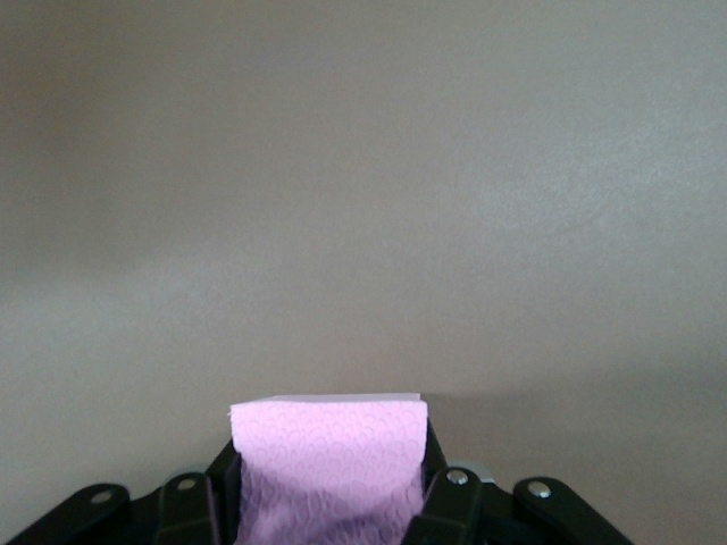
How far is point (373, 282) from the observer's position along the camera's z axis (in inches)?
8.19

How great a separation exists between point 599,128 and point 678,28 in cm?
6.3

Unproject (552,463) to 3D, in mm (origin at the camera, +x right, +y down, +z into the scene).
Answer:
(81, 82, 189)

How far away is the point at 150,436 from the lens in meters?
0.210

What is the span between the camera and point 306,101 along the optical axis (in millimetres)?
224

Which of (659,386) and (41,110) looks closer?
(659,386)

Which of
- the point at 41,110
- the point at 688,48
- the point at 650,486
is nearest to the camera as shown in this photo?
the point at 650,486

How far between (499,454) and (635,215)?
12.5cm

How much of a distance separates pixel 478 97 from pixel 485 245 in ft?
0.244

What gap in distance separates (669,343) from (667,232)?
1.97 inches

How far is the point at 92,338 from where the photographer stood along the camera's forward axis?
219 mm

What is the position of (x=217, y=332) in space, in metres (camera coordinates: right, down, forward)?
(-0.072, 0.028, 0.213)

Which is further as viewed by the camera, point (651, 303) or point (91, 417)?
point (91, 417)

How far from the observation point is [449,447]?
0.639 feet

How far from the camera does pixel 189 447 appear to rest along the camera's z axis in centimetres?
20.7

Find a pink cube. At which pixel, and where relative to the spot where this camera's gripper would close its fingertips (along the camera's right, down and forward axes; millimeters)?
(328, 460), offset (0, -7, -41)

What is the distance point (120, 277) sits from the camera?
0.222m

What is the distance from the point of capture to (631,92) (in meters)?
0.207
